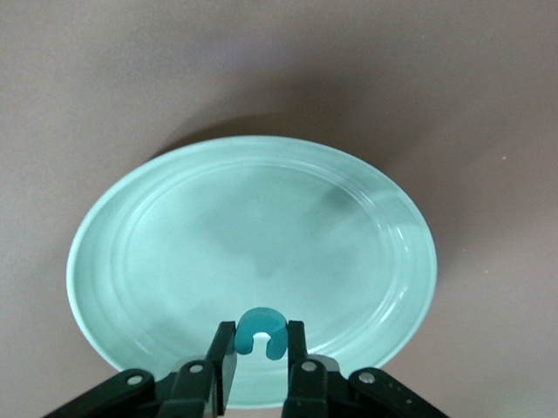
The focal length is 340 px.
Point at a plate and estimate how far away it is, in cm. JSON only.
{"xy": [225, 226], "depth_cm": 18.4}
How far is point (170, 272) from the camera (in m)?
0.20
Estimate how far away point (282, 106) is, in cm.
15.8
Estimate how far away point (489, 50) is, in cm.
15.4
